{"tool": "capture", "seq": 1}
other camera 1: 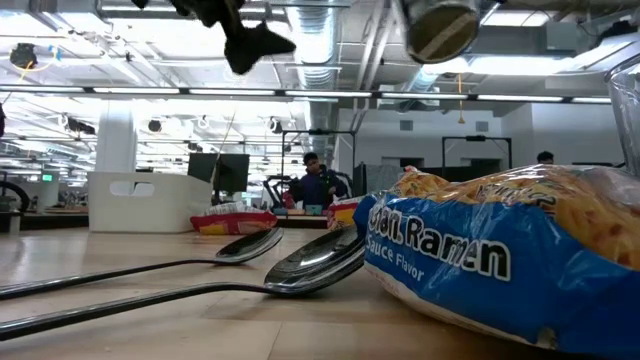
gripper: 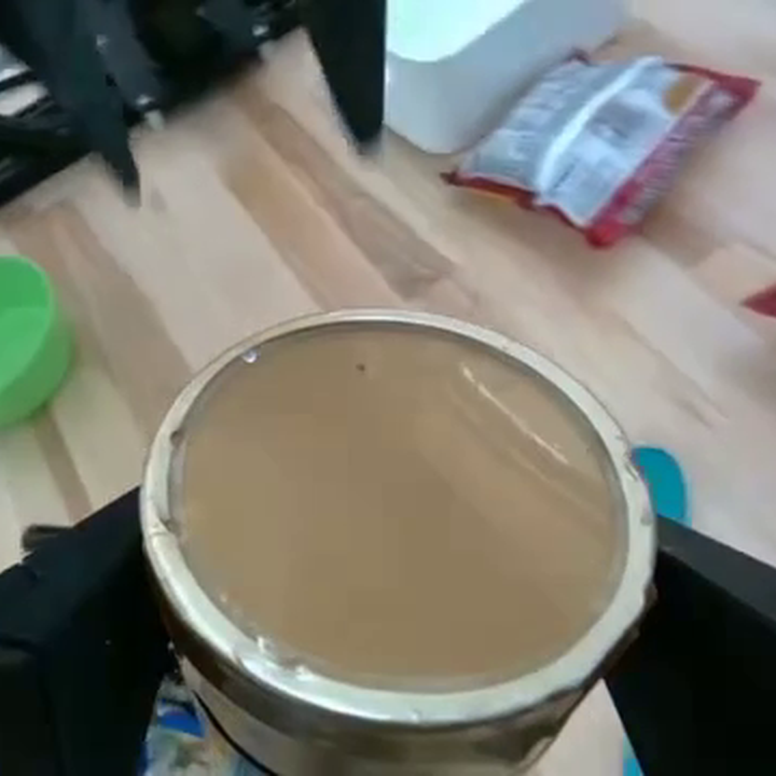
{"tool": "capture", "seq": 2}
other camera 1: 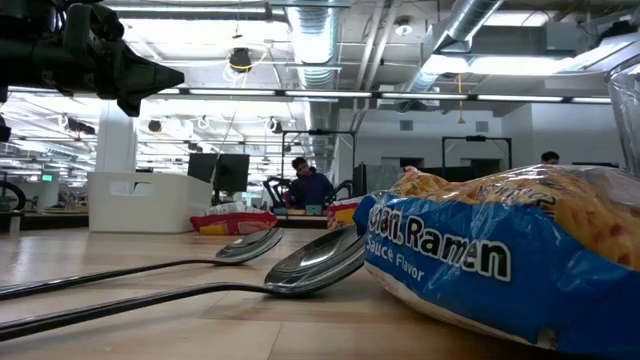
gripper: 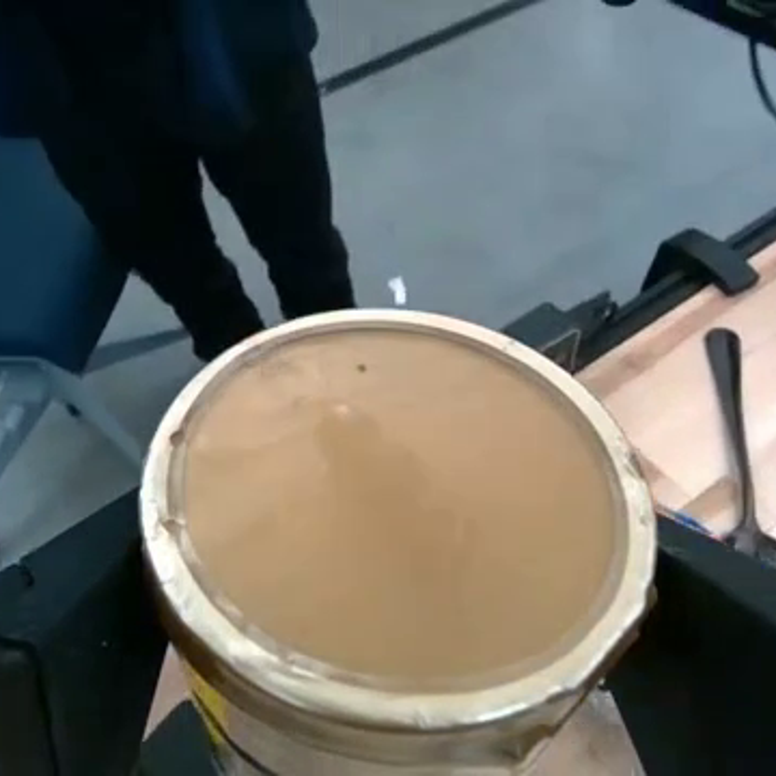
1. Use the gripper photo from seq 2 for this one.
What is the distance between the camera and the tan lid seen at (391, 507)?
8.1 centimetres
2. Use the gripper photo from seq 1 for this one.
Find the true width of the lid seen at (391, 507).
5.7 centimetres
